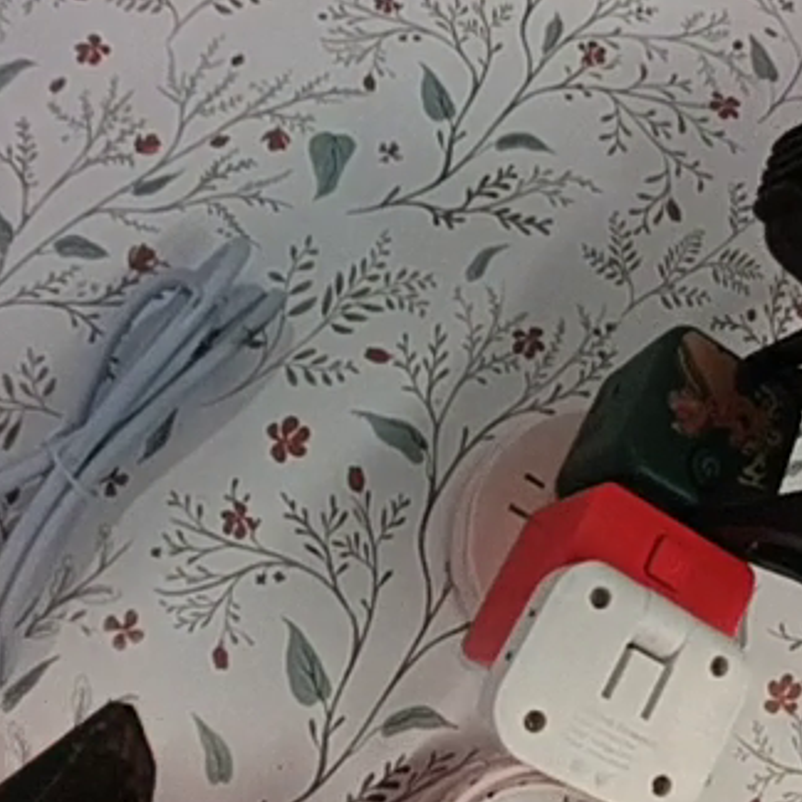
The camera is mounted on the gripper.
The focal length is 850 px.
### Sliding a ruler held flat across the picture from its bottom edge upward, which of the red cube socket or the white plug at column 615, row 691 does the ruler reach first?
the white plug

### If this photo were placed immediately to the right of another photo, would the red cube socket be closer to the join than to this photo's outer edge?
no

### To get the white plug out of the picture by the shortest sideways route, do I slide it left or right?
right

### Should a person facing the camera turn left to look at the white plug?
yes

